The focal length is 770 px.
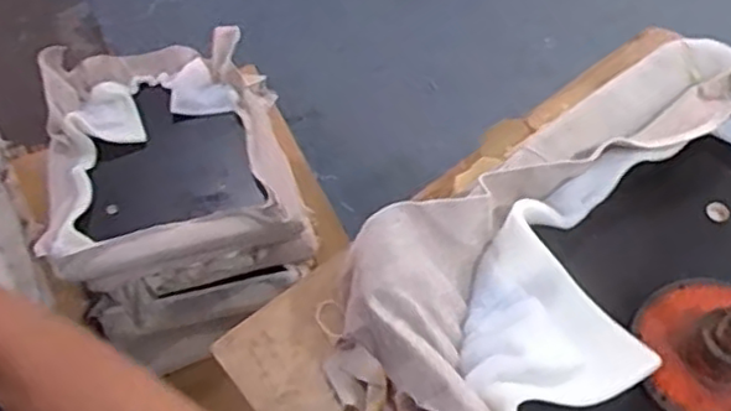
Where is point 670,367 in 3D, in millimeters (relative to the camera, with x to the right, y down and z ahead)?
(265, 140, 663)

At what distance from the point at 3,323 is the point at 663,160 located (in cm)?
61.5

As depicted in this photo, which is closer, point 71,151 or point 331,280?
point 331,280

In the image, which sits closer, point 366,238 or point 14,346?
point 14,346

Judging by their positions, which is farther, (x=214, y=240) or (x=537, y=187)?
(x=214, y=240)

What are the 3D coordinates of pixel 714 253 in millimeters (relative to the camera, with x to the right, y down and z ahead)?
(336, 46, 739)

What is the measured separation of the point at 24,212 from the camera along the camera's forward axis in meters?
1.87

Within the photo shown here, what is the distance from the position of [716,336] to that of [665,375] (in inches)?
2.38

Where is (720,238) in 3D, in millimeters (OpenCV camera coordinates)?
(344, 32, 742)

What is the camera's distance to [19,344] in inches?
17.57

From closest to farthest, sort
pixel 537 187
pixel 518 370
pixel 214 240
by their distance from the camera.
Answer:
pixel 518 370
pixel 537 187
pixel 214 240

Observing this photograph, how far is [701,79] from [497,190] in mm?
278

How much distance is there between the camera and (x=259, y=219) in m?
1.51

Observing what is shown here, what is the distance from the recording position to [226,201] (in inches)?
60.80

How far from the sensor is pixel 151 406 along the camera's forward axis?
484mm

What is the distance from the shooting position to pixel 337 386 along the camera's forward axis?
741 mm

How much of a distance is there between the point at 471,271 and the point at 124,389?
34.2 cm

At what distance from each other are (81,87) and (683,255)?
1.37 m

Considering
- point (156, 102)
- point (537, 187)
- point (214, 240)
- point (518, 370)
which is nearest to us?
point (518, 370)

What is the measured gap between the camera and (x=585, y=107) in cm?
80.4

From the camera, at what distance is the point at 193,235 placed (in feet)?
4.95

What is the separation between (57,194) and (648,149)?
4.000ft

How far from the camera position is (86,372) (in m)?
0.47
